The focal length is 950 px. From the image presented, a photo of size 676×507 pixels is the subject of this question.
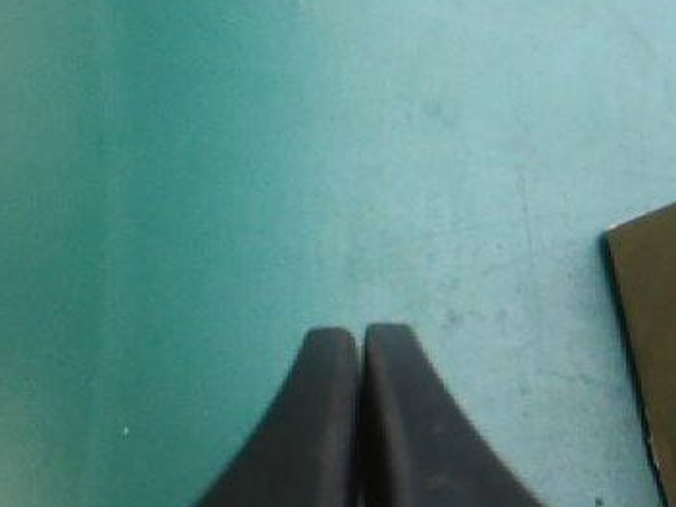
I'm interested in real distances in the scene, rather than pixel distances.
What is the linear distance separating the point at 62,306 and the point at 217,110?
3.50 inches

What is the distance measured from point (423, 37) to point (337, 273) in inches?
3.98

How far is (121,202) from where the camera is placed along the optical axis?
13.54 inches

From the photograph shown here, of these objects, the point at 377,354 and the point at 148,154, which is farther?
the point at 148,154

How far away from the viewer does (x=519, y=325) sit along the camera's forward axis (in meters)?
0.35

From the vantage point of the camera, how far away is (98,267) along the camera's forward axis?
1.110 feet

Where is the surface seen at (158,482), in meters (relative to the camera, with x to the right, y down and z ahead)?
(-0.059, 0.075, 0.327)

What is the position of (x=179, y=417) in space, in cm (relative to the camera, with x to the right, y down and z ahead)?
(-5.3, 5.5, 33.0)

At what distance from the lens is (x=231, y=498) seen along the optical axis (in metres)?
0.08

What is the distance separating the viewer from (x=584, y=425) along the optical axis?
0.34 m

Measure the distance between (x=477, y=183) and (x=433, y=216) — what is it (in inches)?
0.86

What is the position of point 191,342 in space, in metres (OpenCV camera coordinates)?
(-0.051, 0.030, 0.335)

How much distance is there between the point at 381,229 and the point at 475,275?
0.04 metres

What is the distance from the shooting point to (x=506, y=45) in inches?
14.56

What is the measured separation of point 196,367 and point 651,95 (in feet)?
0.67

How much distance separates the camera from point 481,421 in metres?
0.34

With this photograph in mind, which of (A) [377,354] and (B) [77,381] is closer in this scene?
(A) [377,354]

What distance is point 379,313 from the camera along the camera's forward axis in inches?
13.44

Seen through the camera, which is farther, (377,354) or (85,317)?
(85,317)

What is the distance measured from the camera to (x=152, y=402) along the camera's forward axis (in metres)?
0.33
